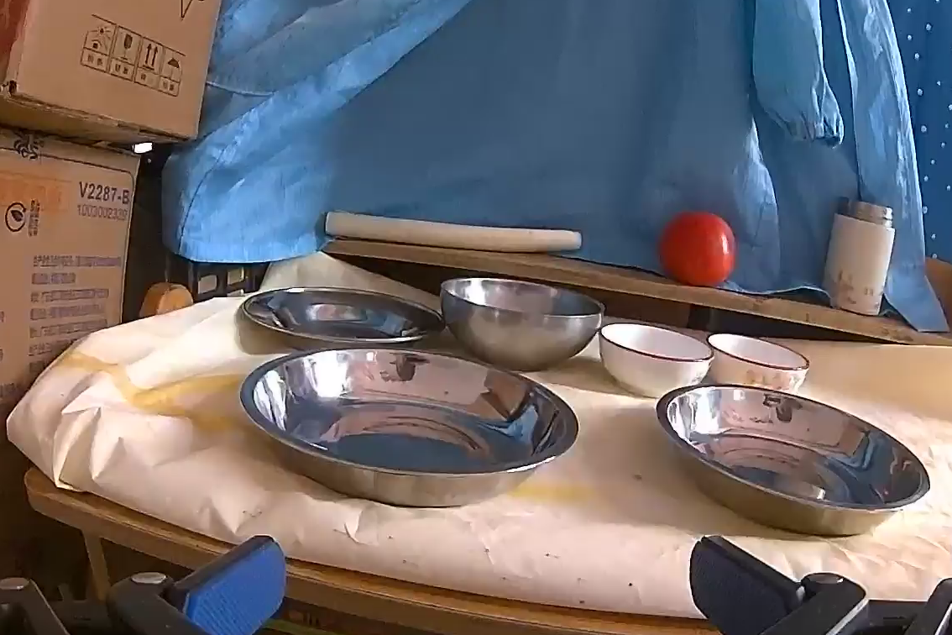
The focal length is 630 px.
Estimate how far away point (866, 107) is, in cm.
49.6
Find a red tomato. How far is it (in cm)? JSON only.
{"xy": [697, 248], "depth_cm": 51.6}
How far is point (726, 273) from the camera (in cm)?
52.5
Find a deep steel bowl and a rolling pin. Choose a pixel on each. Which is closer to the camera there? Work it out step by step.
Deep steel bowl: at (520, 321), depth: about 43.0 cm
Rolling pin: at (452, 233), depth: about 54.7 cm
Compare the depths: 43.0 < 54.7
Closer to the camera: deep steel bowl
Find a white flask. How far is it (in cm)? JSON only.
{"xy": [859, 258], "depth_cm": 51.6}
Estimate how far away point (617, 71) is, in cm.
53.7
